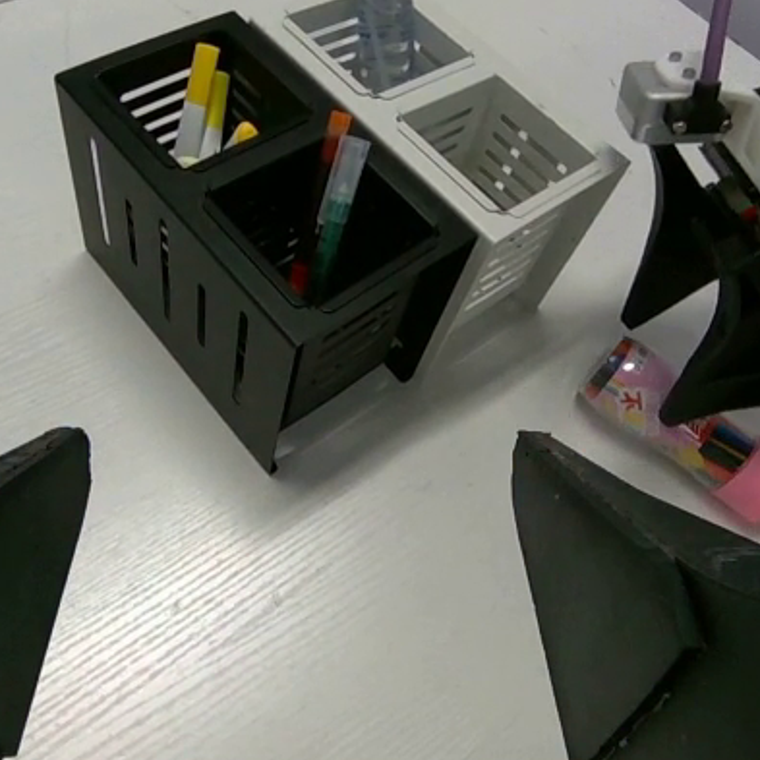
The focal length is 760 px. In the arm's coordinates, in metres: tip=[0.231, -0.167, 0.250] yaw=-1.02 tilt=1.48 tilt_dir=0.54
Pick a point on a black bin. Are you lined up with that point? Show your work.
Black bin: at (194, 244)
Spot straight below the gripper: (226, 689)
Offset right in the picture ≈ -0.033 m
Offset up in the picture ≈ 0.156 m
Picture right, in the arm's axes = (cos(yaw), sin(yaw)) = (cos(-1.02), sin(-1.02)) = (0.523, -0.852)
Picture up, in the arm's axes = (-sin(yaw), cos(yaw)) = (0.852, 0.523)
Move = offset right * picture right + offset up * picture up = -0.033 * (0.523, -0.852) + 0.156 * (0.852, 0.523) = (0.116, 0.110) m
New position = tip + move = (0.231, -0.167) + (0.116, 0.110) = (0.347, -0.057) m
Distance to move = sqrt(0.116^2 + 0.110^2) = 0.160 m
Lined up (within 0.02 m)? 0.160 >= 0.02, so no
